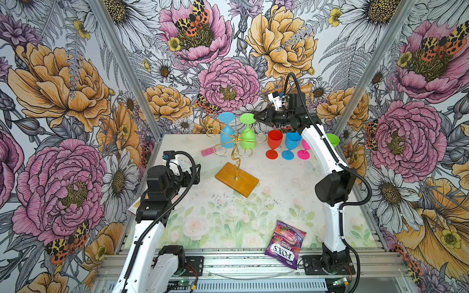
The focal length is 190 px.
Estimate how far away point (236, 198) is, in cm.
95.4
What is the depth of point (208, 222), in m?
0.878
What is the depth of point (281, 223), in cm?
85.3
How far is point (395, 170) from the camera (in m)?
0.814
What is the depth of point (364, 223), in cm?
88.9
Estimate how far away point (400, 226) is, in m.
0.788
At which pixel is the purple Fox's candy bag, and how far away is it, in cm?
(284, 245), 78.6 cm
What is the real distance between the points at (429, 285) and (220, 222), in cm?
81.8
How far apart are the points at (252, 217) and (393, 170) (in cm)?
66.6
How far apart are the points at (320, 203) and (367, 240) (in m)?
0.238
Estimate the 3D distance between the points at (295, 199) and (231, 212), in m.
0.334
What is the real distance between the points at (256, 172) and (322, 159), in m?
0.510
